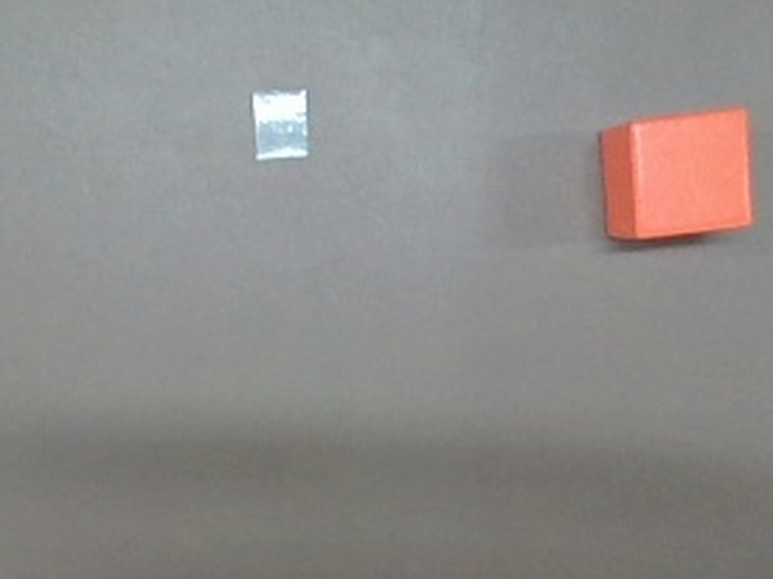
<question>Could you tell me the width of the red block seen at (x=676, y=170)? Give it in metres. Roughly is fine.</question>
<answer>0.06</answer>
